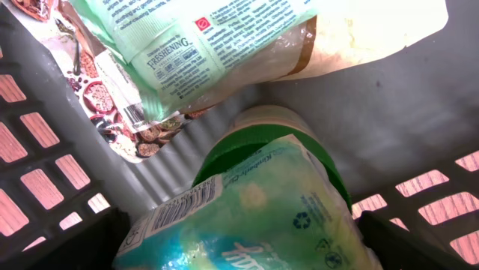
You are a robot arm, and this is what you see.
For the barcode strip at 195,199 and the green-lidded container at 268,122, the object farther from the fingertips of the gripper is the green-lidded container.
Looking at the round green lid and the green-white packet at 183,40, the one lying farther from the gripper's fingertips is the green-white packet.
